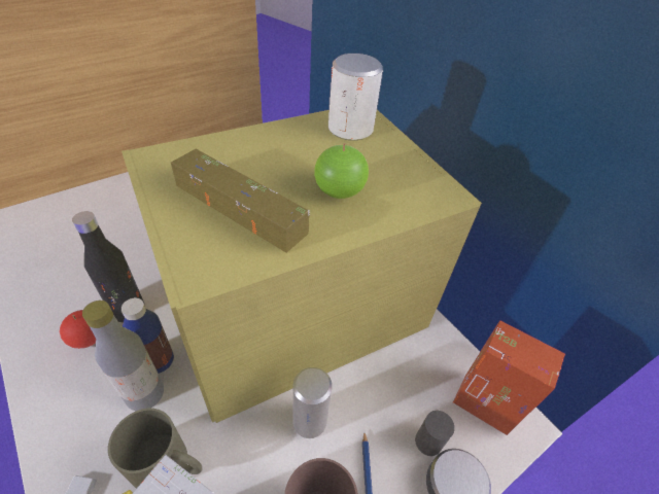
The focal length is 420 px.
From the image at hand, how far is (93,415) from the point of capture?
0.65 m

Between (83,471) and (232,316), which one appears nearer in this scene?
(232,316)

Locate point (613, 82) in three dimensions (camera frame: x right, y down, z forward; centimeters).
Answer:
(39.9, -23.1, 59.1)

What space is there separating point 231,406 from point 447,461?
12.86 inches

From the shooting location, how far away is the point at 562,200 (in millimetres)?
720

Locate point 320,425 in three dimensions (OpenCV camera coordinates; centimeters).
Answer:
(-1.3, 26.2, 61.6)

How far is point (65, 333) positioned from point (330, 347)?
1.421 feet

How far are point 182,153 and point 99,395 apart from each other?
407mm

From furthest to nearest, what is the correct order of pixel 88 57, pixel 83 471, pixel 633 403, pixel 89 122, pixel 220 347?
pixel 633 403, pixel 89 122, pixel 88 57, pixel 83 471, pixel 220 347

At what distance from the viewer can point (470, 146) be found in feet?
2.76

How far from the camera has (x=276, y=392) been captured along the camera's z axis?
0.68 metres

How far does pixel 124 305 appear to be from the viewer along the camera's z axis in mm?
608

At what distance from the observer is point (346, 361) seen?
28.62 inches

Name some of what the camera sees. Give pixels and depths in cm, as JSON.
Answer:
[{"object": "bottle", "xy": [124, 358], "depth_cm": 55.7}, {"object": "box", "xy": [509, 378], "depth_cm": 58.3}, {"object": "can", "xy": [354, 96], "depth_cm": 61.3}]

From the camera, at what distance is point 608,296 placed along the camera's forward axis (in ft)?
2.36

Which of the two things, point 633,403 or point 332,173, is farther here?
point 633,403

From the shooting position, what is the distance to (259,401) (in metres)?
0.67

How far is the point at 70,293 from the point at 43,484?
1.111 feet
